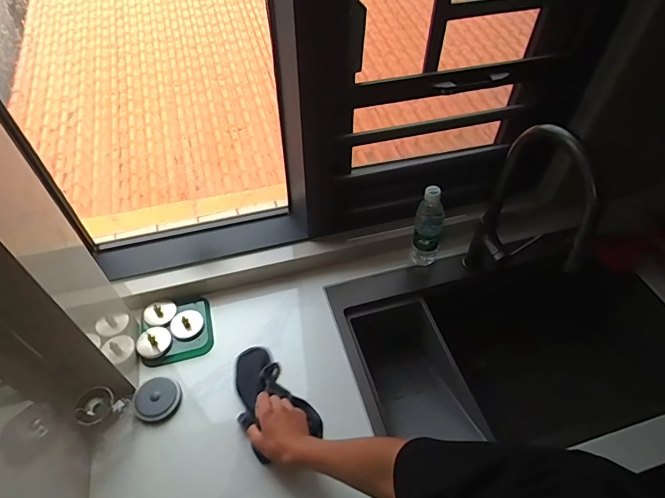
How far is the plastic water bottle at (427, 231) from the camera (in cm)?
98.3
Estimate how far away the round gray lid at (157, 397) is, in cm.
81.2
